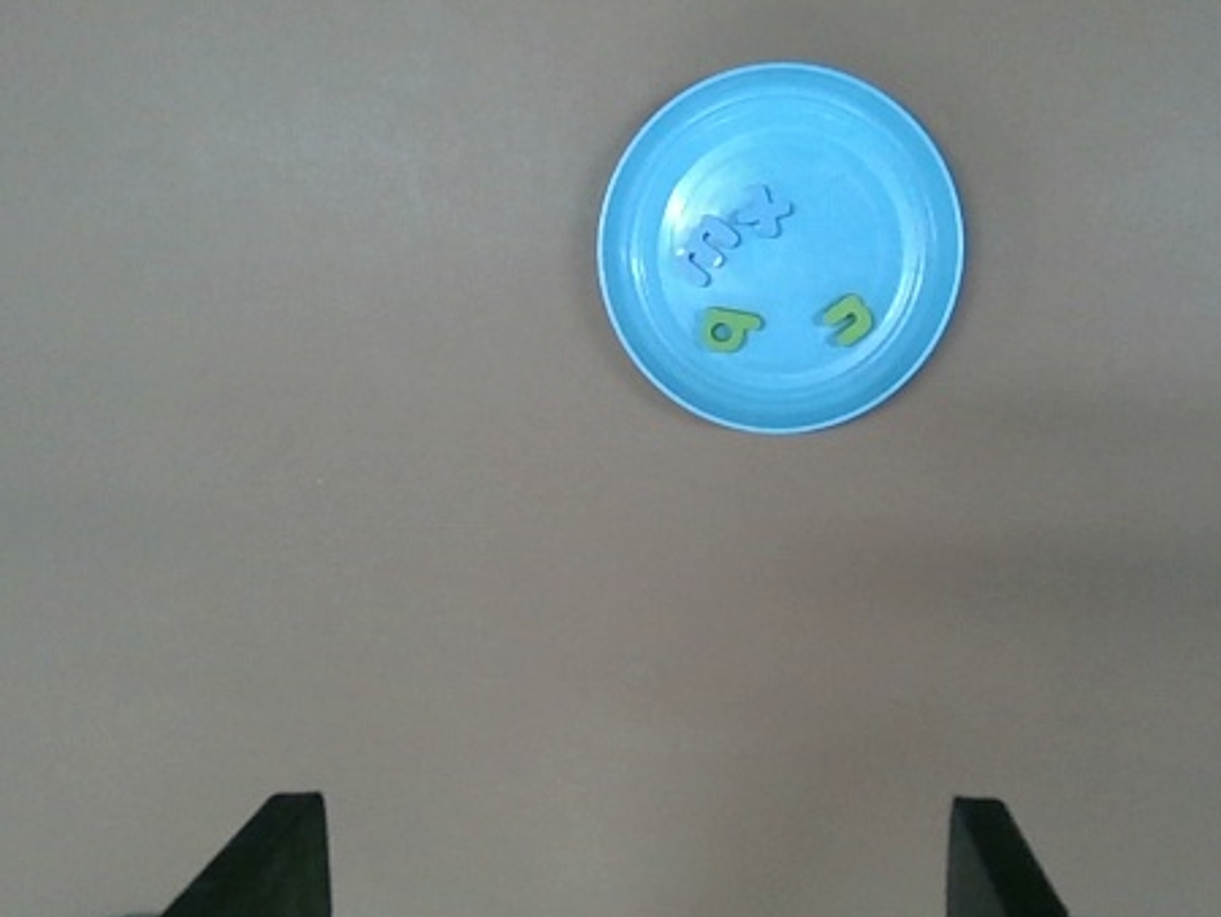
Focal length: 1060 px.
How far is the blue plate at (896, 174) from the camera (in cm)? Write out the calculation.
Actual span ≈ 19.9 cm
Edge pixels: (781, 63), (781, 432)
Apparent span = 432 − 63 = 369 px
Depth = focal length × actual span ÷ apparent span = 1060 × 19.9 ÷ 369 = 57.2 cm
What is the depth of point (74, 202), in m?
0.608
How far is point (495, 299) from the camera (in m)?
0.610
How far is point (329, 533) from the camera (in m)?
0.640
